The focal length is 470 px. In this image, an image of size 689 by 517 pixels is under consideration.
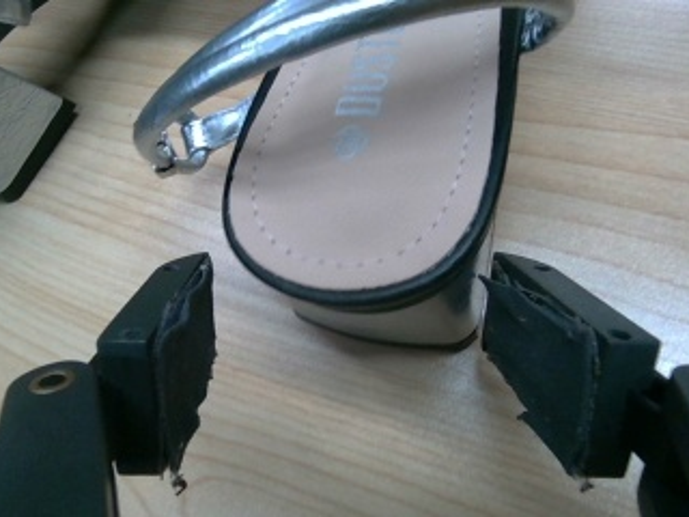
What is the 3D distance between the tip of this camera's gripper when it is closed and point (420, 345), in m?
0.03

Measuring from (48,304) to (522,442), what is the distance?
5.97 inches

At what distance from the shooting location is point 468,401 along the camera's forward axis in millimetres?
117

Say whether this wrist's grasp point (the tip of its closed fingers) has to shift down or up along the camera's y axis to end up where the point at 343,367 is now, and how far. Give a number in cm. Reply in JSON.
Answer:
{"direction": "down", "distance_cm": 2.3}

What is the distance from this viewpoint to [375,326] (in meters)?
0.11

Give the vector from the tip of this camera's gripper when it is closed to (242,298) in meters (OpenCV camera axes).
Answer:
(-0.031, 0.006, 0.027)

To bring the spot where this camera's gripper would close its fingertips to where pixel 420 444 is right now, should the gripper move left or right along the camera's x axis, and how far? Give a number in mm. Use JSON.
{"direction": "right", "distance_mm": 18}

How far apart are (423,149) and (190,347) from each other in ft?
0.18

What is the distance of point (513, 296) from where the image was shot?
0.09 m

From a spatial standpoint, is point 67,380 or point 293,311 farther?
point 293,311

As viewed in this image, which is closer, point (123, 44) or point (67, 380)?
point (67, 380)

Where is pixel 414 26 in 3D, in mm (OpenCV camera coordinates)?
(15, -49, 101)

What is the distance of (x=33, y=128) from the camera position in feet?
0.58

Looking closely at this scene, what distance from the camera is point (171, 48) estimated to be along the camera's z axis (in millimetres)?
191

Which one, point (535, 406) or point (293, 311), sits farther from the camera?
point (293, 311)

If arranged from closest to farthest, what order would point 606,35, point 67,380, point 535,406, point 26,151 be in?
point 67,380, point 535,406, point 606,35, point 26,151

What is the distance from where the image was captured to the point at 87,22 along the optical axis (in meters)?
0.21

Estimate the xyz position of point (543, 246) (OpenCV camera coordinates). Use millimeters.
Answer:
(52, -3, 128)

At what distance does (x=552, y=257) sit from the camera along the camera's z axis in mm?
126

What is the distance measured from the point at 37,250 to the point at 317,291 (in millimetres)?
136

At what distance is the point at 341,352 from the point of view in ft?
0.42

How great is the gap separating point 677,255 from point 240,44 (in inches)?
4.47

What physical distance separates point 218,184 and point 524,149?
0.10 m

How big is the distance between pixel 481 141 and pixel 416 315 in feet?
0.12

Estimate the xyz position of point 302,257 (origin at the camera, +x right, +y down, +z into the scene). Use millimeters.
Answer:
(-8, 0, 85)

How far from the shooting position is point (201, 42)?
0.19 m

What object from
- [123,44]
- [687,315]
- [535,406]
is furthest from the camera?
[123,44]
